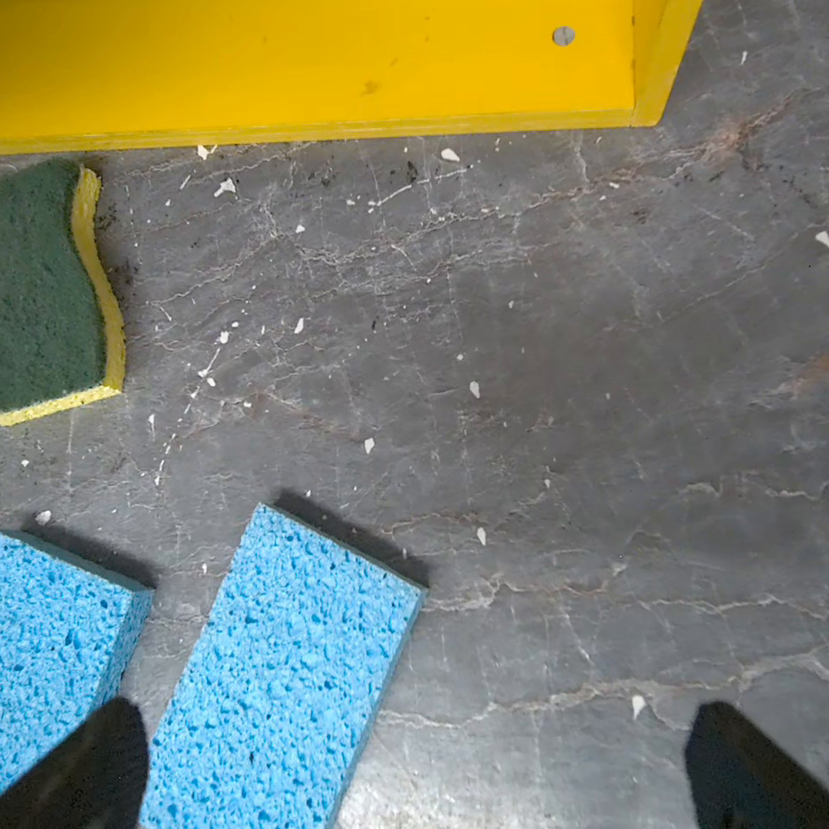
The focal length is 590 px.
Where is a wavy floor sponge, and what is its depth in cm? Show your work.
Position in the image: (29, 279)
Endpoints: (21, 171), (48, 414)
Size in the image = √((48 - 21)² + (414 - 171)²) = 244 px
Real size ≈ 11.3 cm
Distance = focal length × real size / size in the image = 590 × 11.3 / 244 = 27.3 cm
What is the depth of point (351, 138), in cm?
28.2
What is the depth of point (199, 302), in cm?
27.9
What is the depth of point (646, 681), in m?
0.22
